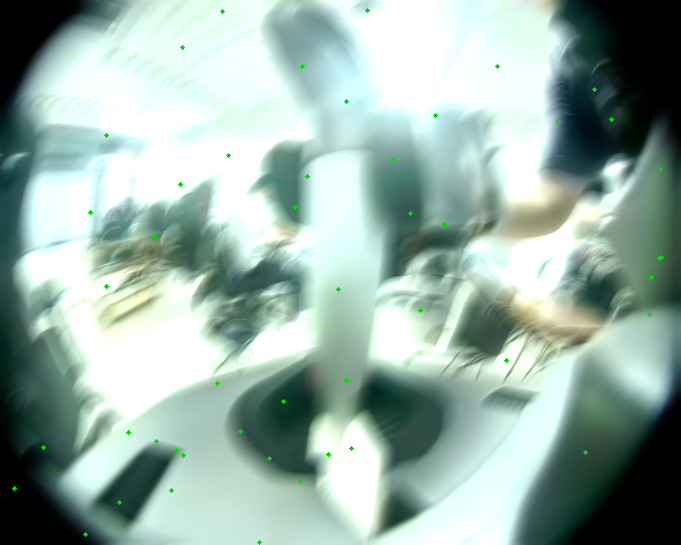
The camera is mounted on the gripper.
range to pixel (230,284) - 1.00 m.
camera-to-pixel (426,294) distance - 1.99 m.
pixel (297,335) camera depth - 1.26 m.
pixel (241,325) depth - 0.79 m.
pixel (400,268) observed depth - 0.12 m.
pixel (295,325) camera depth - 1.40 m.
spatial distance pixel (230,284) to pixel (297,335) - 0.66 m.
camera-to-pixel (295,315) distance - 1.48 m.
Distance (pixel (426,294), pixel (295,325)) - 1.71 m.
